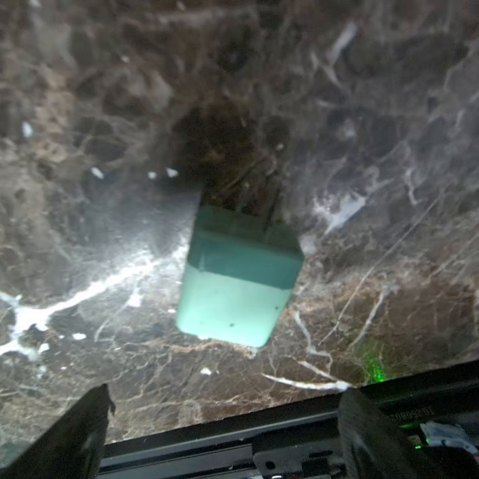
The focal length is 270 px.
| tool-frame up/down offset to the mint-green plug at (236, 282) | up by 0.03 meters |
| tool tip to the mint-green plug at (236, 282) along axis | 0.02 meters |
